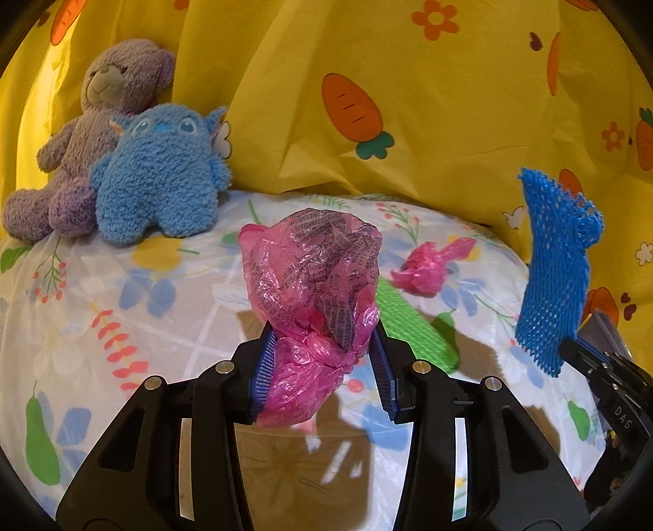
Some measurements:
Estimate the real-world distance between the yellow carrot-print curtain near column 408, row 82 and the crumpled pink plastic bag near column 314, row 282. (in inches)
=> 14.9 in
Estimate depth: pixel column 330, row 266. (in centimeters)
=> 8.6 cm
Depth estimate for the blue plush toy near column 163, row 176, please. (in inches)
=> 9.0 in
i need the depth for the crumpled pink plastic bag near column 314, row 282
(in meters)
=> 0.088 m
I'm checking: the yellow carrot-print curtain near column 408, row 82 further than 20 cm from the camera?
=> yes
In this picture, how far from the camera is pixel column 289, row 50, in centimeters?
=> 19.9 cm
